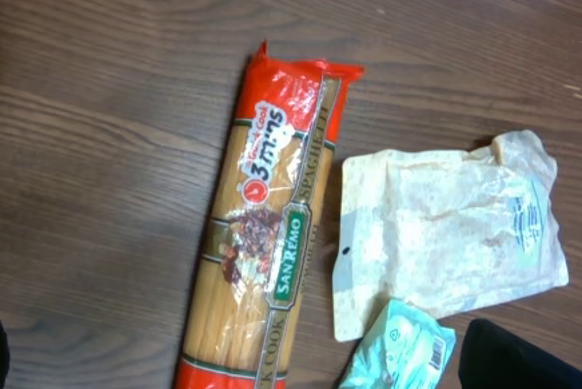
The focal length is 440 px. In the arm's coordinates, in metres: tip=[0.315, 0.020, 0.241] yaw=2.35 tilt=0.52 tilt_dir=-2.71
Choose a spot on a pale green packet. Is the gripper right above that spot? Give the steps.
Pale green packet: pixel (401, 360)
Spot straight below the gripper: (164, 240)
Offset right in the image ≈ 0.185 m
Offset up in the image ≈ -0.093 m
Image right, in the arm's axes = (cos(yaw), sin(yaw)) = (cos(2.35), sin(2.35)) = (-0.703, 0.711)
Image up, in the arm's axes = (-sin(yaw), cos(yaw)) = (-0.711, -0.703)
Move = offset right × image right + offset up × image up = 0.185 × (-0.703, 0.711) + (-0.093) × (-0.711, -0.703) = (-0.064, 0.197) m
New position = tip + move = (0.315, 0.020) + (-0.064, 0.197) = (0.251, 0.217) m
Length of the move = √((-0.064)² + 0.197²) = 0.207 m
Lined up (within 0.02 m)? 0.207 ≥ 0.02, so no
